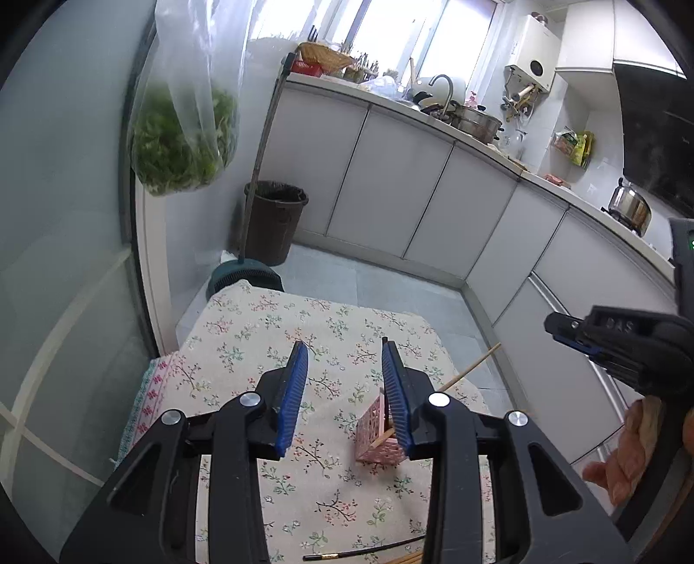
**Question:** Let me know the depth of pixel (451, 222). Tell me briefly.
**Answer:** Somewhere near 122.5 centimeters.

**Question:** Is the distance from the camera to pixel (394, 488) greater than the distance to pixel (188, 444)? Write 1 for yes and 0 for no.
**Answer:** 1

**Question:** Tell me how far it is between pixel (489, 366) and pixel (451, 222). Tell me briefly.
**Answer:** Best guess: 70.6 centimeters.

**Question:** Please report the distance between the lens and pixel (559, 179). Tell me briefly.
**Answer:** About 116.1 centimeters.

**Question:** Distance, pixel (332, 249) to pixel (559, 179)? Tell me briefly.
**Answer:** About 146.9 centimeters apart.

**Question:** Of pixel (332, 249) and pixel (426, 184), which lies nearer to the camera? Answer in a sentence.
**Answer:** Pixel (426, 184) is nearer the lens.

